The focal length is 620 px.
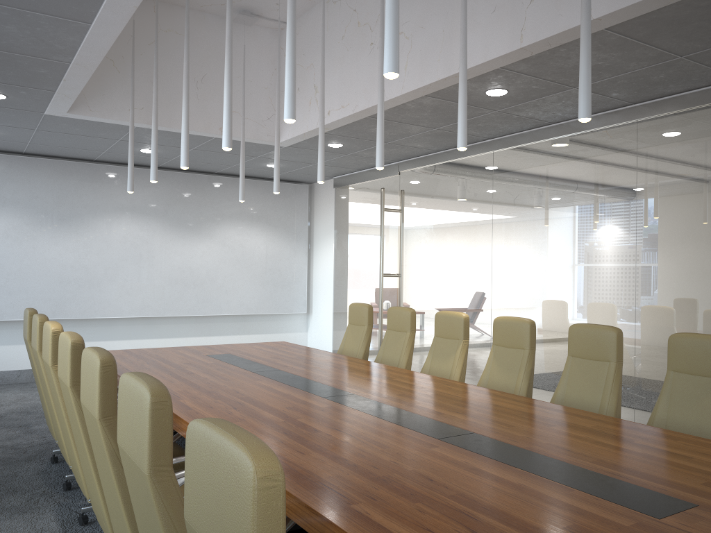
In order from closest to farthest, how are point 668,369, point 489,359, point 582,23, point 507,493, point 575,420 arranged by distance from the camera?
1. point 507,493
2. point 582,23
3. point 575,420
4. point 668,369
5. point 489,359

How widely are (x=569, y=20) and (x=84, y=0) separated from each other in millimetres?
3268

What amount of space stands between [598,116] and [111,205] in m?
7.38

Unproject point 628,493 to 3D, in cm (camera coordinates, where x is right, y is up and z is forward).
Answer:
(109, -91, 245)

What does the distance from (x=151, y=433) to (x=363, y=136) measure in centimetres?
642

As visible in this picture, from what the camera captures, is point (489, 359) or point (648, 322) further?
point (648, 322)

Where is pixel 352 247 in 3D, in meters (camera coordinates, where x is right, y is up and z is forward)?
(-0.05, 0.33, 10.71)

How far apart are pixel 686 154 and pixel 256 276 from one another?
7495mm

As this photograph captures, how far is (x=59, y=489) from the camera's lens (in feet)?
16.1

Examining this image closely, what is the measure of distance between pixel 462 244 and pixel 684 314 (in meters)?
3.14

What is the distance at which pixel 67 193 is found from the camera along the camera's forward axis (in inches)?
378

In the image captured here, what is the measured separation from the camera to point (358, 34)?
663 cm

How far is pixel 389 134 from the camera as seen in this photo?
7700mm

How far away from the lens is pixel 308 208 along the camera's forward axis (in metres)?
12.1

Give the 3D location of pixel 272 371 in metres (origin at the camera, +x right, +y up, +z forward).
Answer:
(-0.72, -0.91, 5.33)

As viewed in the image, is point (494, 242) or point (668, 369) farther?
point (494, 242)

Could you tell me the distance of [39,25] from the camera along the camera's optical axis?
4.42m

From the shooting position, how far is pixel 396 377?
5.14m

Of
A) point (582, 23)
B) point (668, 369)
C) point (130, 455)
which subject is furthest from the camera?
point (668, 369)

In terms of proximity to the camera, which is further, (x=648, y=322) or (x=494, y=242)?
(x=494, y=242)

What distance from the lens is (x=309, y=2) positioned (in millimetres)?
7370

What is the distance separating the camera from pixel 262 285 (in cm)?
1137

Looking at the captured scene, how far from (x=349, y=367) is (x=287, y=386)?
3.52ft
